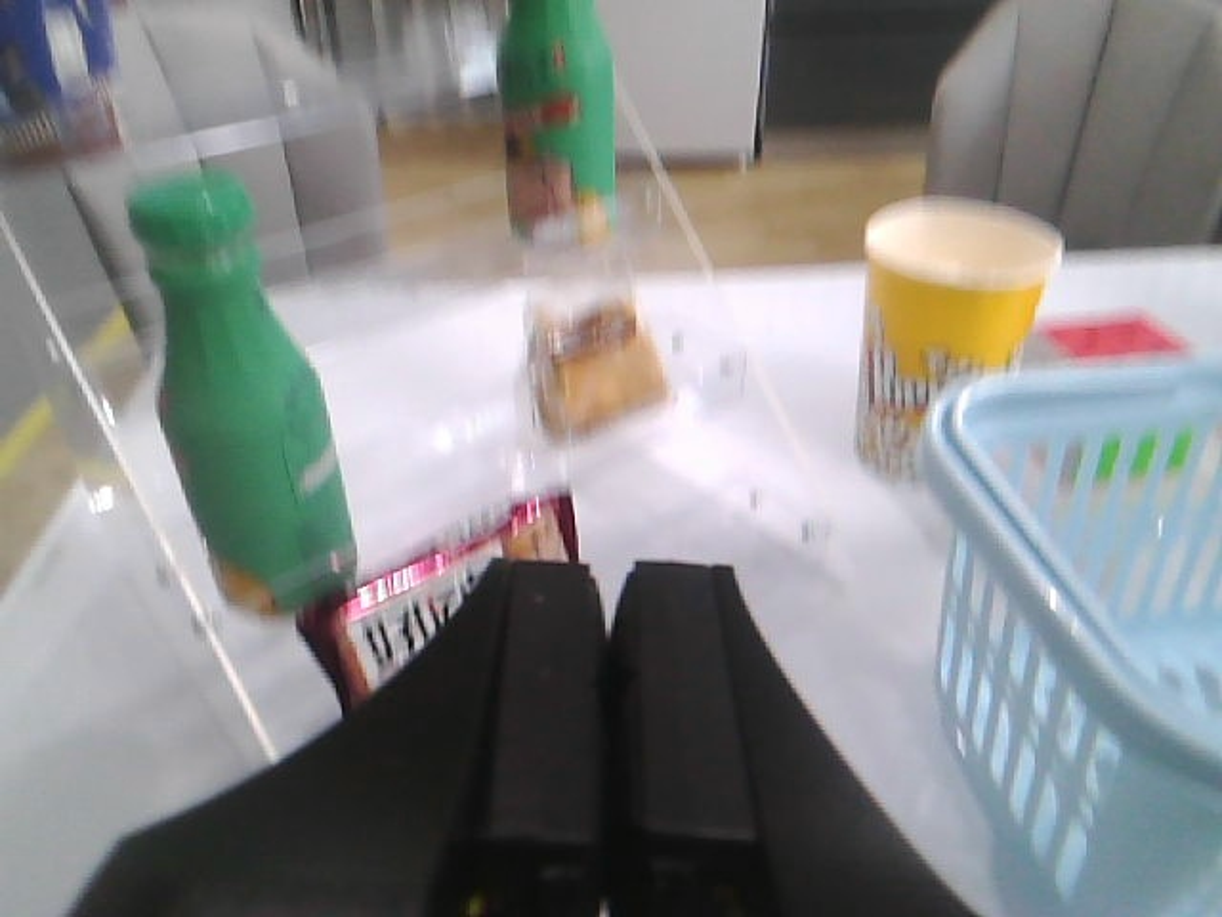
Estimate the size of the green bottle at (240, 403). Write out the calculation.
Actual span ≈ 19.0 cm
Endpoints: (166, 180), (307, 603)
Span in pixels = √((307 − 166)² + (603 − 180)²) = 446 px
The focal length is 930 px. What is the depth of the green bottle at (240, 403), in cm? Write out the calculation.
Distance from the camera = focal length × actual span ÷ span in pixels = 930 × 19.0 ÷ 446 = 39.6 cm
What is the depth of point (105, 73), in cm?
43.7
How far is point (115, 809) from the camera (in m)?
0.474
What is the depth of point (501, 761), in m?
0.079
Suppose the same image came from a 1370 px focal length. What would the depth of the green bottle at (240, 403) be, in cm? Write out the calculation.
Distance from the camera = focal length × actual span ÷ span in pixels = 1370 × 19.0 ÷ 446 = 58.4 cm
